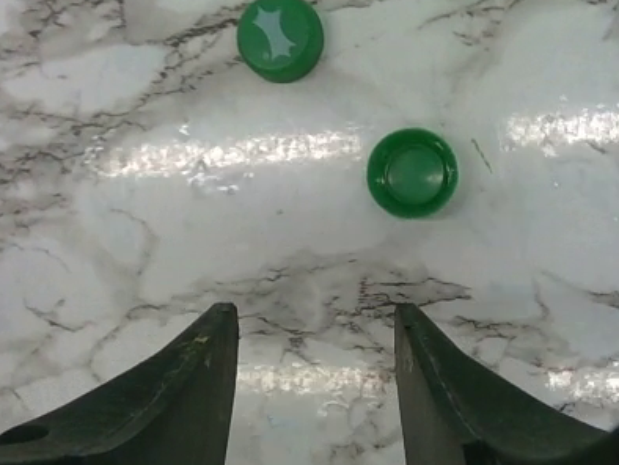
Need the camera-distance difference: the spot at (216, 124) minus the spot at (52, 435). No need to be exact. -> 16 centimetres.
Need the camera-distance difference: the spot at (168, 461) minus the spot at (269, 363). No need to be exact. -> -15 centimetres.
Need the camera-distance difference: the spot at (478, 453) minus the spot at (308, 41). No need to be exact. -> -15 centimetres.
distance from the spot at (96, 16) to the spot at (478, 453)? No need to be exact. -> 24 centimetres.
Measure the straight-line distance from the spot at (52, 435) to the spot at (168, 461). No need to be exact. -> 2 centimetres.
